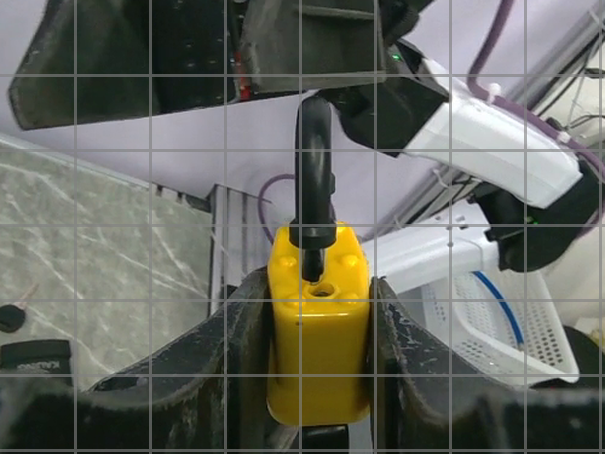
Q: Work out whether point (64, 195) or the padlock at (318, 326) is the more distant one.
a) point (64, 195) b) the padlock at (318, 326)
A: a
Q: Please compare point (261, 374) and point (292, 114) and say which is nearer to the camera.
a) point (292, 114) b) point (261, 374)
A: b
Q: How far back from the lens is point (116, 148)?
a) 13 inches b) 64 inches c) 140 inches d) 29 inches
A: d
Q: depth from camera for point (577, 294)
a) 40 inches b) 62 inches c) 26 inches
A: b
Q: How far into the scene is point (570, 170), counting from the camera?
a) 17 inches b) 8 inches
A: a
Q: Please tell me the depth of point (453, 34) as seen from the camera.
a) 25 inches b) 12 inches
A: a
